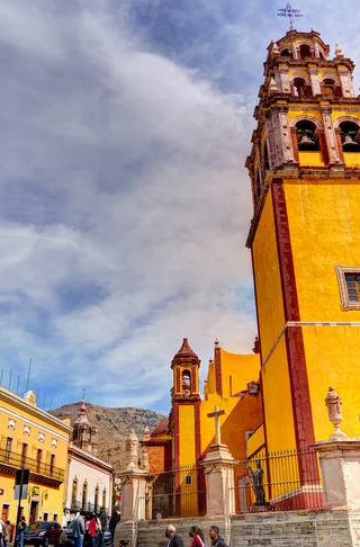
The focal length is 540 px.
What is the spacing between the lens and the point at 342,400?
625 inches

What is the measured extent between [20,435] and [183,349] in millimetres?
11761

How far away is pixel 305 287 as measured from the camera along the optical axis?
17719mm

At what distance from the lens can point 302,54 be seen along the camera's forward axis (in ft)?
84.6

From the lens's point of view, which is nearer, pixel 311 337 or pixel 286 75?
pixel 311 337

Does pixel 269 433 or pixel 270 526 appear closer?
pixel 270 526

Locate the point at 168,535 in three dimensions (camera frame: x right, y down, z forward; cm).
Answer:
(-19, 414, 857)

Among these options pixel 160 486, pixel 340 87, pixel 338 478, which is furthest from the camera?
pixel 160 486

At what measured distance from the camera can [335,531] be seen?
10942 mm

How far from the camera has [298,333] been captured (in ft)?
55.1

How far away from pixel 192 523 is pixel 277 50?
67.3 feet

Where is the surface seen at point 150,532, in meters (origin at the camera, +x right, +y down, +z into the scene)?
(-0.82, 7.12, 14.85)

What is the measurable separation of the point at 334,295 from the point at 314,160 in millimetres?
5886

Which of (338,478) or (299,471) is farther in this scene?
(299,471)

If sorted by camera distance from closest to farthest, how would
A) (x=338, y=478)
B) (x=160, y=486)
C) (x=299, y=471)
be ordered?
1. (x=338, y=478)
2. (x=299, y=471)
3. (x=160, y=486)

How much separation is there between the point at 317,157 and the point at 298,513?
13.5 metres

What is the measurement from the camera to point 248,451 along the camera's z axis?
26.8 m

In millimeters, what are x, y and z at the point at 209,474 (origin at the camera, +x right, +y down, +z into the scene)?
(767, 5158, 13895)

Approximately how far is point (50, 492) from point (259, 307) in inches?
985

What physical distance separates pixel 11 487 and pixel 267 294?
21996 mm

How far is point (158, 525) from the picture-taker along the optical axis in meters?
14.8

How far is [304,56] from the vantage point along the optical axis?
2570 cm

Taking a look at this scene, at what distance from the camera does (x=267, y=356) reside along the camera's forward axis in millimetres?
19909
